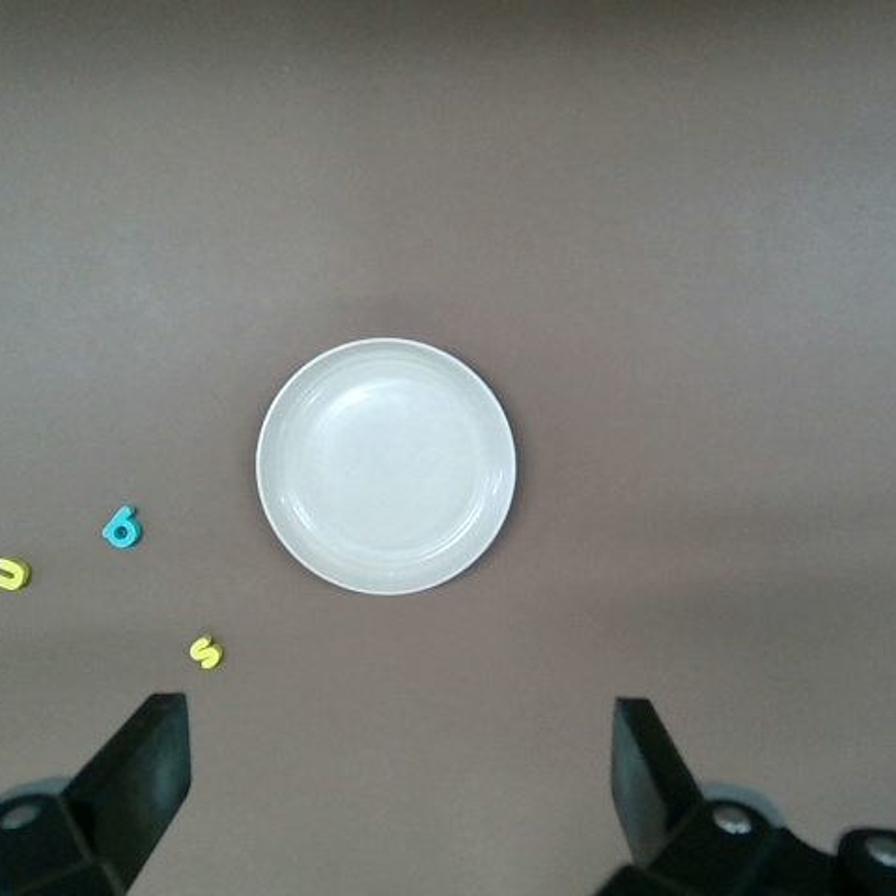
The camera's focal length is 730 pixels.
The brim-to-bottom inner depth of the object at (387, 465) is 17 mm.
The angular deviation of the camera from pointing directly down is 6 deg.
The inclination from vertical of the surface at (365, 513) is 90 deg.
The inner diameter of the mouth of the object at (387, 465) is 187 mm.
